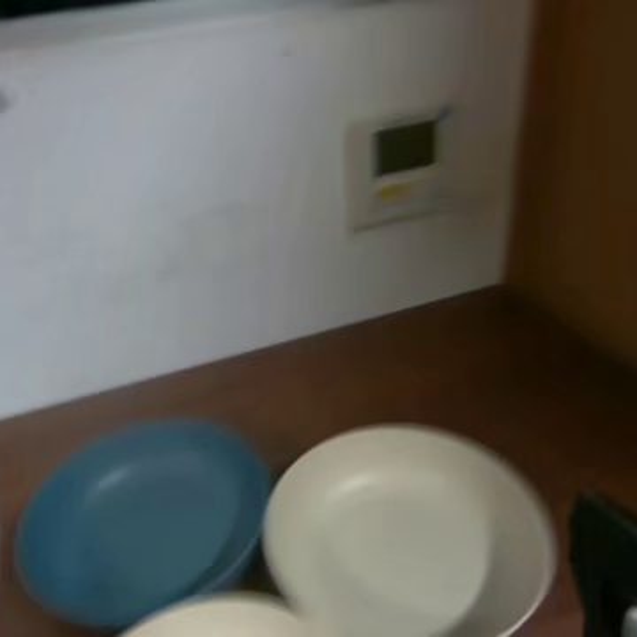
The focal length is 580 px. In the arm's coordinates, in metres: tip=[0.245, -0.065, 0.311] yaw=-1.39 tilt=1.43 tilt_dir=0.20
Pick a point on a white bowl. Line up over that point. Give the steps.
White bowl: pixel (413, 540)
Spot straight below the gripper: below the picture
Offset right in the picture: about 0.087 m
Offset up in the picture: about 0.228 m
Picture right, in the arm's axes = (cos(yaw), sin(yaw)) = (cos(-1.39), sin(-1.39)) = (0.180, -0.984)
Picture up, in the arm's axes = (-sin(yaw), cos(yaw)) = (0.984, 0.180)
Move = offset right * picture right + offset up * picture up = 0.087 * (0.180, -0.984) + 0.228 * (0.984, 0.180) = (0.240, -0.045) m
New position = tip + move = (0.245, -0.065) + (0.240, -0.045) = (0.485, -0.110) m
Length of the move = sqrt(0.240^2 + (-0.045)^2) = 0.244 m
Lined up to begin with (within 0.02 m)? 0.244 >= 0.02, so no
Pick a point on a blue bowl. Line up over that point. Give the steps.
Blue bowl: pixel (145, 512)
Spot straight below the gripper: below the picture
Offset right in the picture: about -0.137 m
Offset up in the picture: about 0.268 m
Picture right, in the arm's axes = (cos(yaw), sin(yaw)) = (cos(-1.39), sin(-1.39)) = (0.180, -0.984)
Picture up, in the arm's axes = (-sin(yaw), cos(yaw)) = (0.984, 0.180)
Move = offset right * picture right + offset up * picture up = -0.137 * (0.180, -0.984) + 0.268 * (0.984, 0.180) = (0.239, 0.183) m
New position = tip + move = (0.245, -0.065) + (0.239, 0.183) = (0.484, 0.118) m
Length of the move = sqrt(0.239^2 + 0.183^2) = 0.301 m
Lined up to begin with (within 0.02 m)? 0.301 >= 0.02, so no
